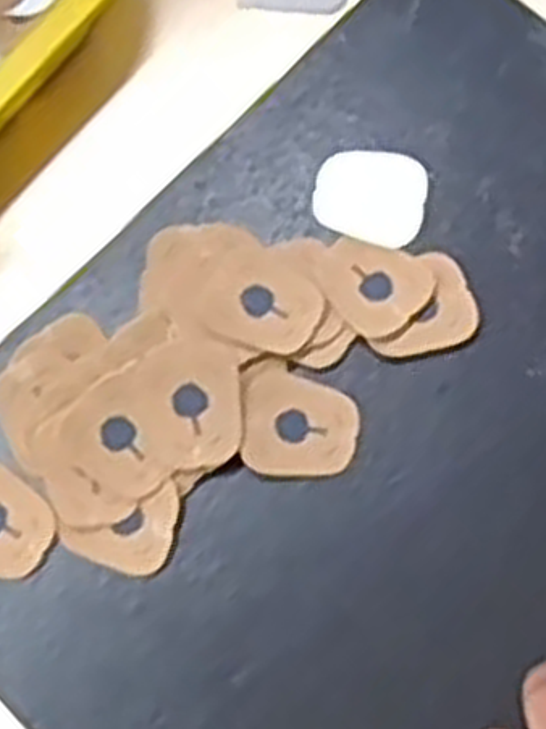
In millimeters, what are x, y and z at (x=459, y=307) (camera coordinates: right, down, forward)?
(64, -19, 441)

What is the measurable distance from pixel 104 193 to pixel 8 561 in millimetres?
151

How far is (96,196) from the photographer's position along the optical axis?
505mm

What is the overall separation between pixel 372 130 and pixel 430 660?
18.7cm

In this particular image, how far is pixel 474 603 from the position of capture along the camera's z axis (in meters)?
0.417

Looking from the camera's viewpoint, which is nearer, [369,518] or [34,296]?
[369,518]

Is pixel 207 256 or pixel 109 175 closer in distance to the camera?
pixel 207 256

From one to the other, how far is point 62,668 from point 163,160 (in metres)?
0.196

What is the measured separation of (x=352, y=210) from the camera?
1.489 ft

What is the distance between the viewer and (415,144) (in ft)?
1.515

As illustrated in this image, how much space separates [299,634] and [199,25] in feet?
0.787

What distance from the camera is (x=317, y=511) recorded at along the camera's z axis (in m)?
0.431

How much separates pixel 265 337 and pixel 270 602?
0.087m

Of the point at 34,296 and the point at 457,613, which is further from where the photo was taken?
the point at 34,296

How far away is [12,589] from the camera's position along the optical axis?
0.433m

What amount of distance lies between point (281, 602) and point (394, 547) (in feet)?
0.134

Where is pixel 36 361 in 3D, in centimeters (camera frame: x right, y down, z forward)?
(-7.9, -0.1, 44.1)

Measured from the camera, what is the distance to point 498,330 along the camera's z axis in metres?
0.440

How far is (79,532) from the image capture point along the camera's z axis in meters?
0.435

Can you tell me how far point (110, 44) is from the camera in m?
0.506

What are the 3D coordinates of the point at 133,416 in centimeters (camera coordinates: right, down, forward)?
(-4.6, 1.7, 43.0)
